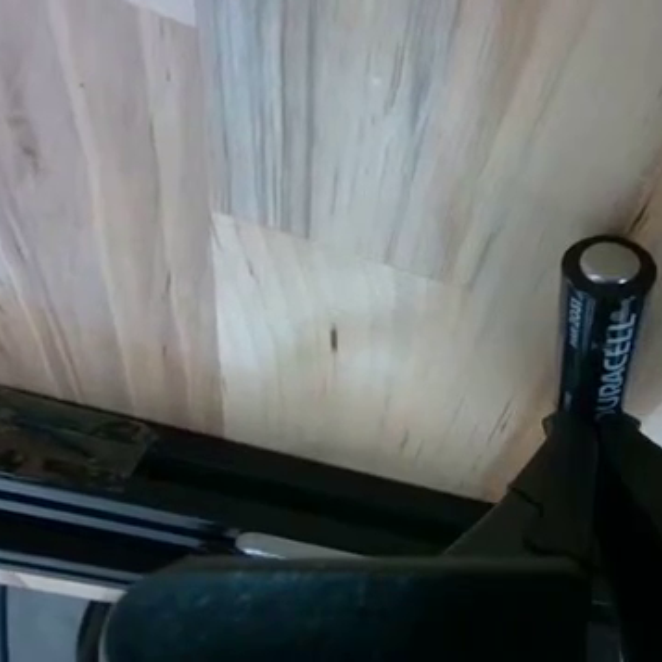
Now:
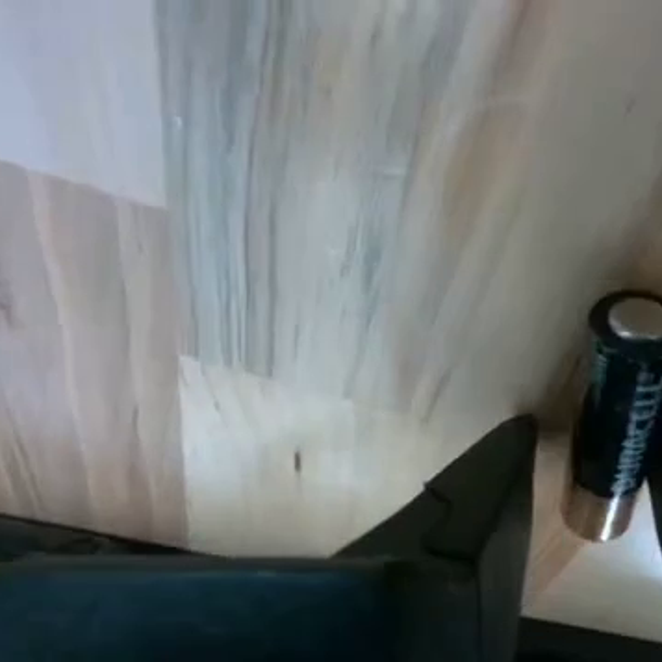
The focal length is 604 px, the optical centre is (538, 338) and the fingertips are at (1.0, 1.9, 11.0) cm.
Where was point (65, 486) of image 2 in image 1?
[102, 366]
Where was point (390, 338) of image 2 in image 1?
[435, 188]
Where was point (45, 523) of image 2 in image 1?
[83, 406]
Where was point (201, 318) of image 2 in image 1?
[234, 162]
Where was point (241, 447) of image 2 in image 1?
[276, 322]
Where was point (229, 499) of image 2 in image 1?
[262, 382]
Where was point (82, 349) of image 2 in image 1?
[112, 204]
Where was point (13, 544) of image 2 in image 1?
[51, 423]
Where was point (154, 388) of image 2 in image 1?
[187, 251]
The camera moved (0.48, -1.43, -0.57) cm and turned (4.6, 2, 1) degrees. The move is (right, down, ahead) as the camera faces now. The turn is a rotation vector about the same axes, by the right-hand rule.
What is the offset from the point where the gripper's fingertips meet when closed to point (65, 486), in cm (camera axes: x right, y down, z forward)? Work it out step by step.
Match in image 1: (102, 366)
Lens distortion: small
Without the rotation = (102, 366) rotated by (-4.6, -2, -1) degrees = (67, 424)
Parallax in y = 424 - 486 = -62 px
Pixels from centre = 424 - 338 = 86 px
Depth = (focal length * move down - pixels from centre * move ahead) / parallax = (604 * (-1.43) - 86 * (-0.57)) / (-62) = (-863.72 - (-49.02)) / (-62) = -814.7 / (-62) = 13.1 cm
Right of the camera ≈ -10.4 cm
Down from the camera ≈ 3.3 cm
Offset = (right, down, depth) - fingertips = (-10.4, 3.3, 13.1) - (1.0, 1.9, 11.0) = (-11.4, 1.4, 2.1) cm
Is that point where the fingertips would close? no
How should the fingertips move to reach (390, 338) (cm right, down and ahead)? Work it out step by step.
Match in image 1: (435, 188)
Lens distortion: small
Without the rotation = (435, 188) rotated by (-4.6, -2, -1) degrees = (413, 240)
Parallax in y = 240 - 338 = -98 px
Pixels from centre = 240 - 338 = -98 px
Depth = (focal length * move down - pixels from centre * move ahead) / parallax = (604 * (-1.43) - (-98) * (-0.57)) / (-98) = (-863.72 - 55.86) / (-98) = -919.58 / (-98) = 9.4 cm
Right of the camera = (x - centre x) * depth / focal length = (390 - 538) * 9.4 / 604 = -2.3 cm
Down from the camera = (y - centre y) * depth / focal length = (338 - 338) * 9.4 / 604 = 0.0 cm
Offset = (right, down, depth) - fingertips = (-2.3, 0.0, 9.4) - (1.0, 1.9, 11.0) = (-3.3, -1.9, -1.6) cm
Is that point where the fingertips would close? no
